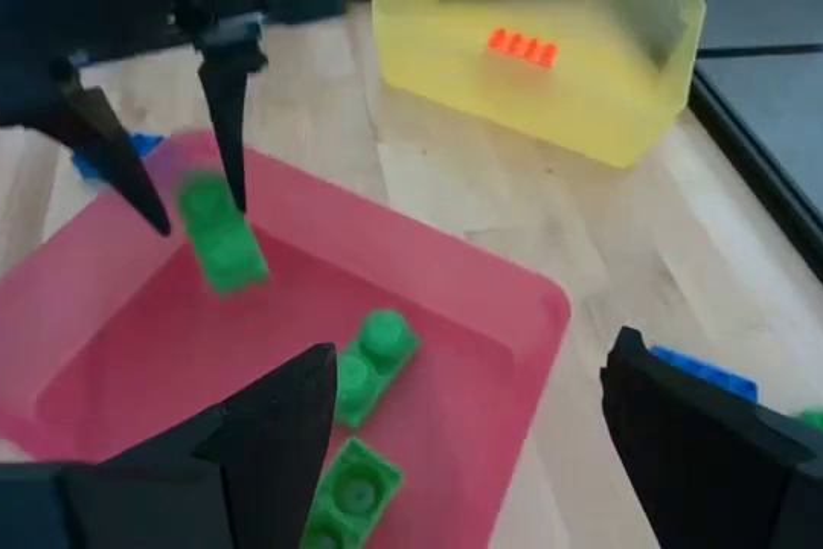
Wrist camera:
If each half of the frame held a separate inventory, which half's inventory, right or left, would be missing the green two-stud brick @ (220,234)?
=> right
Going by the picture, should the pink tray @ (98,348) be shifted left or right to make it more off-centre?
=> left
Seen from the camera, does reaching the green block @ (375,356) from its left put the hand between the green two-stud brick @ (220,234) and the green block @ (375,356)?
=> yes
